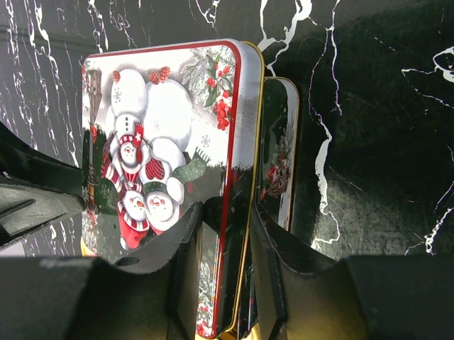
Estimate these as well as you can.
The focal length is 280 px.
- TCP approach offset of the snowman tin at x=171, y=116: 4.4 centimeters
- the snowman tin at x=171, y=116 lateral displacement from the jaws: left: 3.1 centimeters
